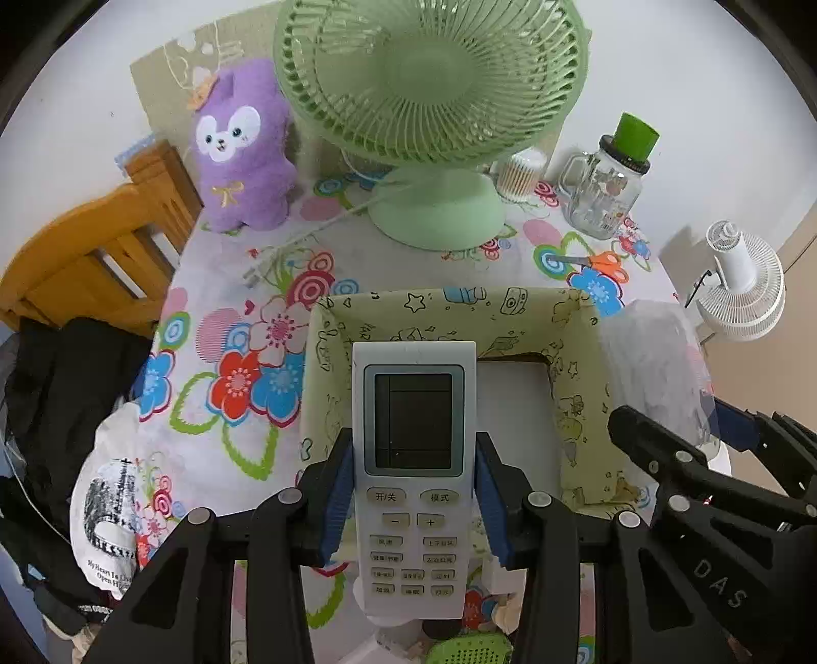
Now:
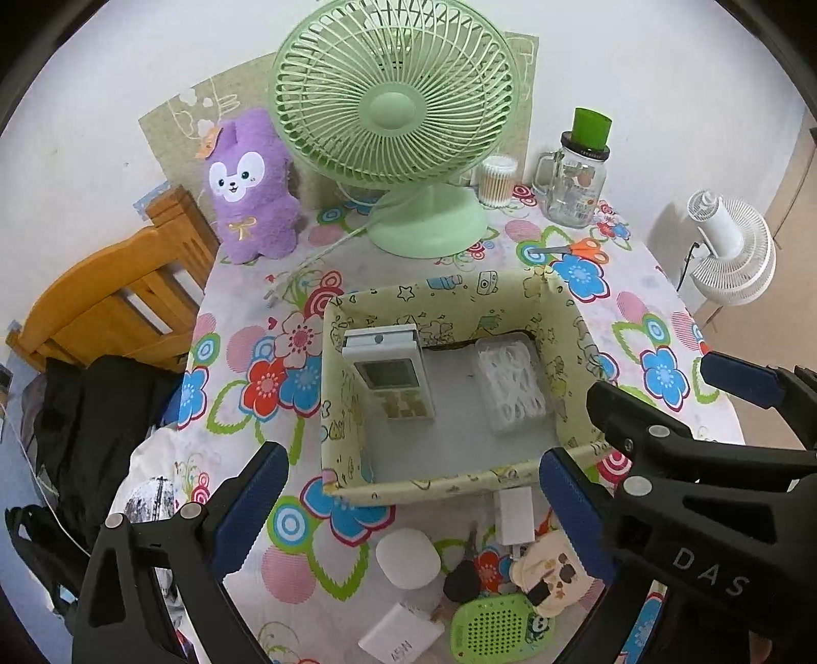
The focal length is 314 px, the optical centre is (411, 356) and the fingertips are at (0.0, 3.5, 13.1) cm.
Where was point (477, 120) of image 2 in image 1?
[526, 104]
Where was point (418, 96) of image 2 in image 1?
[461, 64]
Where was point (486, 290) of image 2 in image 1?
[511, 310]
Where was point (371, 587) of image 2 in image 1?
[345, 618]
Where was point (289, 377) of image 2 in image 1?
[263, 376]
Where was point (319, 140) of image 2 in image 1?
[329, 98]
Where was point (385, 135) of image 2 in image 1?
[412, 104]
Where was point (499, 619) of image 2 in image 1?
[476, 656]
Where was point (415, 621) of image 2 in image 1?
[390, 657]
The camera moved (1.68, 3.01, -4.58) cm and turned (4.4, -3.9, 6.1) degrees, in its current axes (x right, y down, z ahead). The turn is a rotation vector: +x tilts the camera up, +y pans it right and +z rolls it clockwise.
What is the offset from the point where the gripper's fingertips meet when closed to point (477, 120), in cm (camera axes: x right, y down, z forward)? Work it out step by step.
Same point in image 1: (526, 104)
Lens distortion: too large to triangulate
Depth by eye ≈ 20.2 cm
Right of the camera ≈ 5.4 cm
Down from the camera ≈ -19.5 cm
From the fingertips = (right, down, depth) - fingertips = (5.4, -19.5, 20.2) - (0.0, 3.5, 13.1) = (5.4, -23.0, 7.1) cm
Between the fingers? no
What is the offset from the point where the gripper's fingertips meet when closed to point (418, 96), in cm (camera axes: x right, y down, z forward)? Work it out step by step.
Same point in image 1: (461, 64)
Lens distortion: too large to triangulate
Depth by eye ≈ 17.6 cm
Right of the camera ≈ 0.5 cm
Down from the camera ≈ -19.5 cm
From the fingertips = (right, down, depth) - fingertips = (0.5, -19.5, 17.6) - (0.0, 3.5, 13.1) = (0.5, -23.0, 4.5) cm
Between the fingers? no
